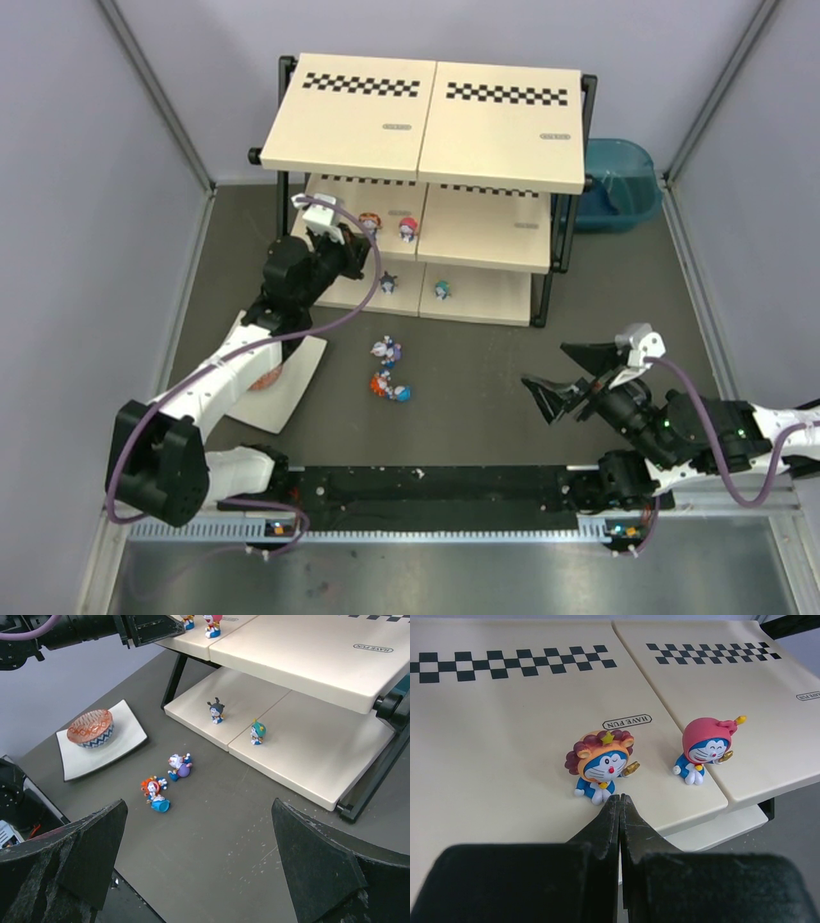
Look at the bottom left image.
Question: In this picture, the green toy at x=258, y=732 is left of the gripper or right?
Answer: Right.

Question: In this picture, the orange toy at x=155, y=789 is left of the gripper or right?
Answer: Left.

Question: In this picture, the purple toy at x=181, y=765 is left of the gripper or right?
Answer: Left.

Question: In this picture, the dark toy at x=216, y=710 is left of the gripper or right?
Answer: Right.

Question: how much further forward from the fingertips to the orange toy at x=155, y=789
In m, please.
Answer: Approximately 0.211m.

